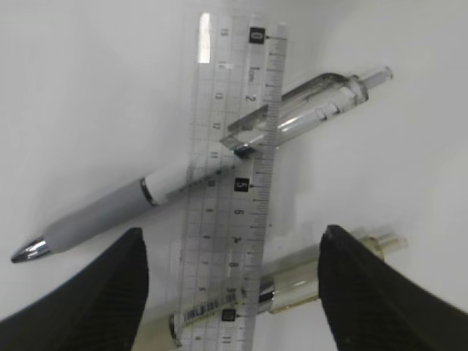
Tell me how much farther the gripper must advance to line up with the grey-grip pen @ (168,186). Give it in cm. Roughly is fine. -> 1 cm
In the left-right direction, how far is the grey-grip pen @ (168,186) from the fingers in cm? Roughly is fine. -> left: 2 cm
by how far is the ruler @ (234,168) above or below the gripper axis in the wrist cam image
Give it in cm. Roughly is fine. -> up: 2 cm
